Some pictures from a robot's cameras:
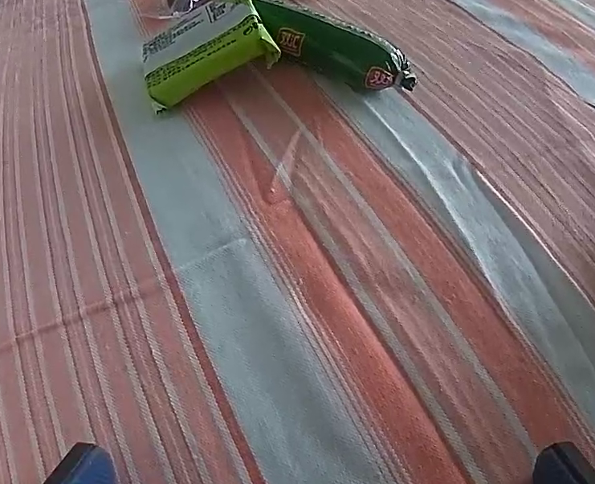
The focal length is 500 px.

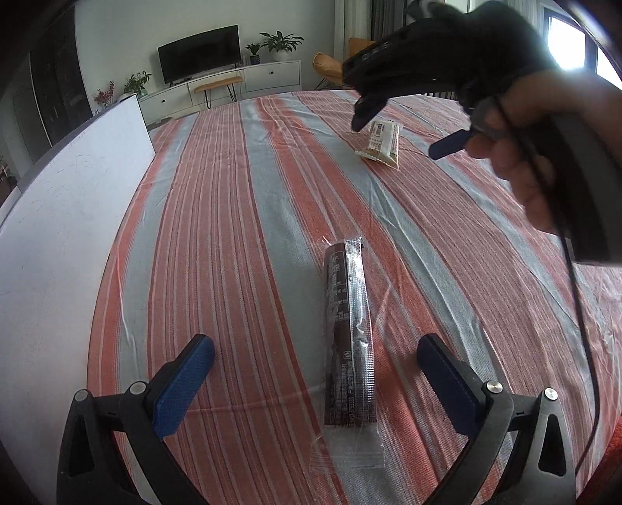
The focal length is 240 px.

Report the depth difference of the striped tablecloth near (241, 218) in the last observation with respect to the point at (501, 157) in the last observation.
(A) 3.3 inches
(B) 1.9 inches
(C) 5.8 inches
A
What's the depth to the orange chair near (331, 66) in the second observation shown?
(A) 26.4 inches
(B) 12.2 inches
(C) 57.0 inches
C
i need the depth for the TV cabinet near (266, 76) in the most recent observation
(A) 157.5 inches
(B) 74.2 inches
B
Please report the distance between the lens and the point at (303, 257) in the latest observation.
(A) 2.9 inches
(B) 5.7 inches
B
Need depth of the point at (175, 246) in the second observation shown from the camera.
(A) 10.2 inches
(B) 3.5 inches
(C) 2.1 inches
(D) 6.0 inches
D
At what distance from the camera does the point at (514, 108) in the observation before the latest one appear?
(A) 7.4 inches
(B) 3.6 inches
A
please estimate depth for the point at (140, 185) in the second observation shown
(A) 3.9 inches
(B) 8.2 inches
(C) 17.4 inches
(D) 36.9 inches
B
